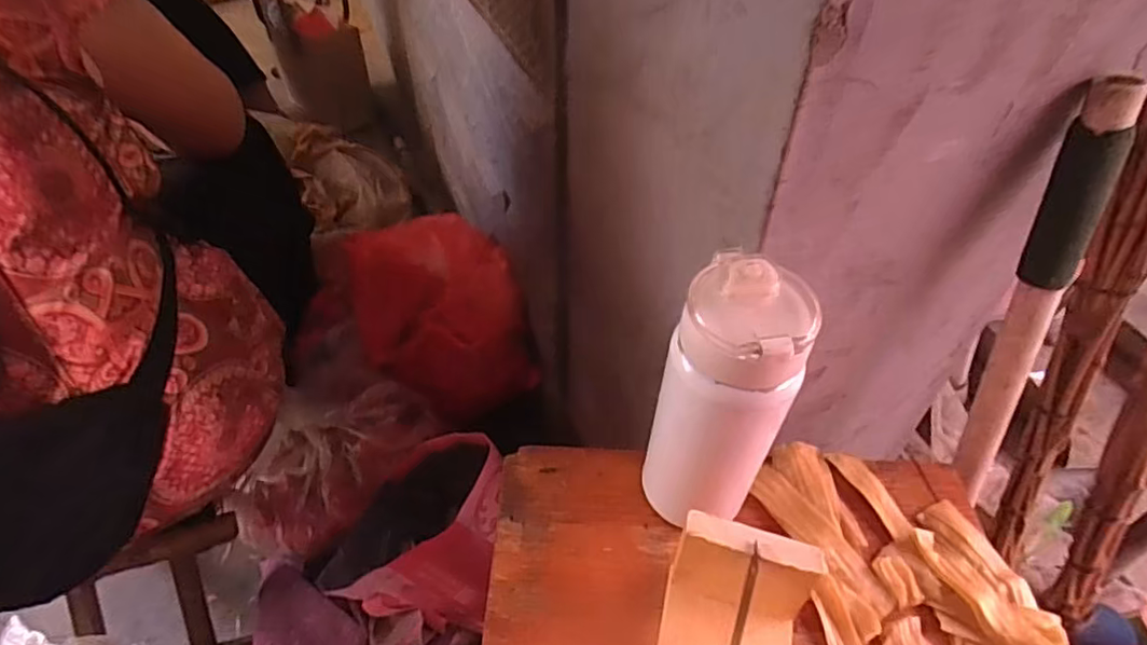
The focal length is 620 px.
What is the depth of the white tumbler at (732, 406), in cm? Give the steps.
Opposite edges: (766, 257), (678, 527)
Physical size ≈ 16.9 cm
Size in pixels = sqrt((766 - 678)^2 + (527 - 257)^2) = 284 px
Distance from the camera = focal length * physical size / size in pixels = 620 * 16.9 / 284 = 36.9 cm
